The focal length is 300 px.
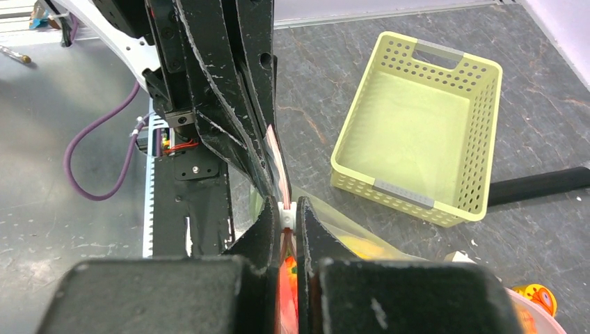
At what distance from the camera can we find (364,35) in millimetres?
634

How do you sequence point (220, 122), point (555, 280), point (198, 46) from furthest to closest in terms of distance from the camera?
point (555, 280)
point (220, 122)
point (198, 46)

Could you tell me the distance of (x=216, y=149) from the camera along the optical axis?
201mm

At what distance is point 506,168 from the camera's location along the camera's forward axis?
50.2 centimetres

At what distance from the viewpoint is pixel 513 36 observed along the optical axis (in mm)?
642

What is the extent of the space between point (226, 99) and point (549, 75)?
0.713 m

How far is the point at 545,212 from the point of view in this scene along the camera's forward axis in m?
0.470

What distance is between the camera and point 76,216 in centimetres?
45.1

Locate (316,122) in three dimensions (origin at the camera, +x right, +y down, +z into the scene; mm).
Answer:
(40, -82, 536)

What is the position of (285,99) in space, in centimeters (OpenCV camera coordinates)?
(-1.5, -12.6, 55.5)

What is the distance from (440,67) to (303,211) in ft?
1.924

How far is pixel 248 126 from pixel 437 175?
0.419 m

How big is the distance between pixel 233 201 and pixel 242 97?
325 mm

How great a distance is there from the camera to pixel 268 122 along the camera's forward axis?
0.168 m

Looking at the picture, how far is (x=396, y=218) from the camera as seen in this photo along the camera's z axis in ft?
1.513

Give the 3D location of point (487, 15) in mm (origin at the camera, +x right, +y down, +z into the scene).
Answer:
(436, -342, 669)

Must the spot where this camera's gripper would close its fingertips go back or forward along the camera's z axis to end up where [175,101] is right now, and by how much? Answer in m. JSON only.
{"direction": "forward", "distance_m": 0.053}

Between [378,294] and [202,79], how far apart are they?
0.569ft

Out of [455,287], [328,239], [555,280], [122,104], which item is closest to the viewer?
[455,287]

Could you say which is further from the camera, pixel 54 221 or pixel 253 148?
pixel 54 221

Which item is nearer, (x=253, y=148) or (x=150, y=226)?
(x=253, y=148)

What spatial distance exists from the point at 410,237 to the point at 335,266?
0.458 metres

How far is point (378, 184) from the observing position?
0.393 meters

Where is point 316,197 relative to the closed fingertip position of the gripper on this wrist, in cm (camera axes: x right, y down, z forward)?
(3.8, 2.9, 32.4)

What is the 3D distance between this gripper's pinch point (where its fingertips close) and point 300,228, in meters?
0.049

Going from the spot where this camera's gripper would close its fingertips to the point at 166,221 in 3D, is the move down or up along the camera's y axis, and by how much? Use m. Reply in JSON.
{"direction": "down", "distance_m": 0.063}

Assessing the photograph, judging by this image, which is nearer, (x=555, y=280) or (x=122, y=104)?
(x=555, y=280)
